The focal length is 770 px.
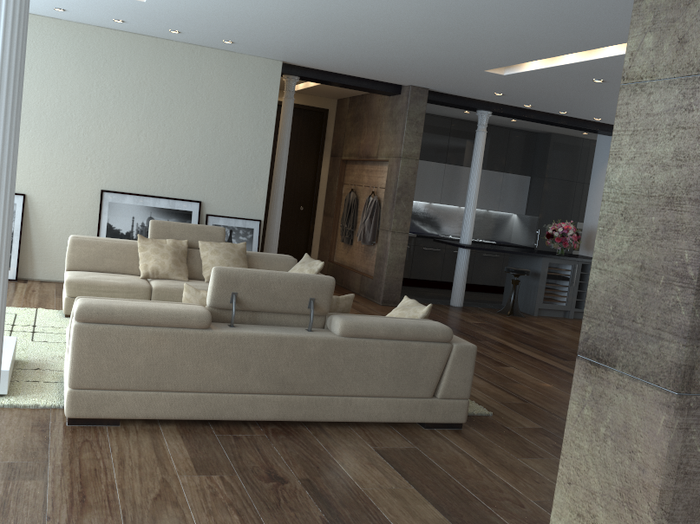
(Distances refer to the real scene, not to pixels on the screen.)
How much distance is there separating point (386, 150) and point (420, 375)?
20.6 feet

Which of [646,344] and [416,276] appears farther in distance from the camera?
[416,276]

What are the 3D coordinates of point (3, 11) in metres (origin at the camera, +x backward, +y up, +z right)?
(-2.20, 0.72, -0.99)

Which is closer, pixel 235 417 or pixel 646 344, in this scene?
pixel 646 344

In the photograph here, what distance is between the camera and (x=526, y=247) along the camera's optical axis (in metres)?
13.9

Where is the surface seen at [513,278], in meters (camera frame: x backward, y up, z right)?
(-12.11, -0.26, 2.57)

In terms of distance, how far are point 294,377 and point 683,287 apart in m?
2.74

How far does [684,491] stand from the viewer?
2477 millimetres

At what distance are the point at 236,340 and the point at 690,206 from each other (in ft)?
9.25

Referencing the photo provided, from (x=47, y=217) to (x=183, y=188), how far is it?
160 centimetres

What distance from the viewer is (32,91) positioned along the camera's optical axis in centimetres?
868

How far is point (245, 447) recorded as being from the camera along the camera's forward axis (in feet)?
14.2

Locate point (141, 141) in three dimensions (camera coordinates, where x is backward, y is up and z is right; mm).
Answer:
(-9165, 1436, -2480)

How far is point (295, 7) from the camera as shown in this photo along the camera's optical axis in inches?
260

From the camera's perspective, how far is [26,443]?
3.95 metres

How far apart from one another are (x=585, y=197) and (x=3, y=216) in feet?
43.0

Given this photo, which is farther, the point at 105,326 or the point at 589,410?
the point at 105,326

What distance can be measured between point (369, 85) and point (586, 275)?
14.7ft

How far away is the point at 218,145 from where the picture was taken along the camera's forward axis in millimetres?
9490

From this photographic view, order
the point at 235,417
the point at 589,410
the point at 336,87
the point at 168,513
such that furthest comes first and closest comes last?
the point at 336,87
the point at 235,417
the point at 168,513
the point at 589,410

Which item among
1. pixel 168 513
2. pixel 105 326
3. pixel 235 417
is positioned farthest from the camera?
pixel 235 417

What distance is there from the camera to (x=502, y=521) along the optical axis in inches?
148

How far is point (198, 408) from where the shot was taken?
4521 mm
